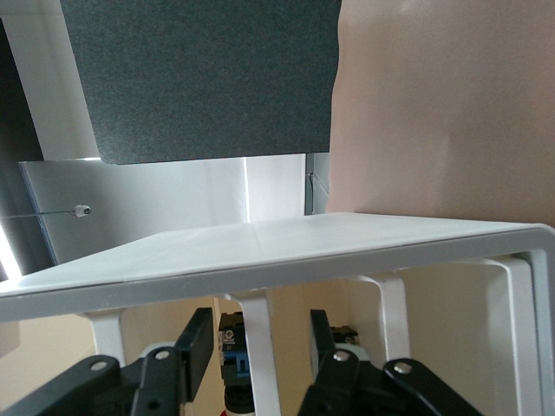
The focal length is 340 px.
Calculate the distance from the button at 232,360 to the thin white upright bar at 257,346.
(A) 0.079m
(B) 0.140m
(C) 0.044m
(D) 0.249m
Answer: A
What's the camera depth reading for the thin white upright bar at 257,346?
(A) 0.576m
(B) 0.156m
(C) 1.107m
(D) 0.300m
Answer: B
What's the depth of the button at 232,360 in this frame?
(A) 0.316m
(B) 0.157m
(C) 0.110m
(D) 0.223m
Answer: D
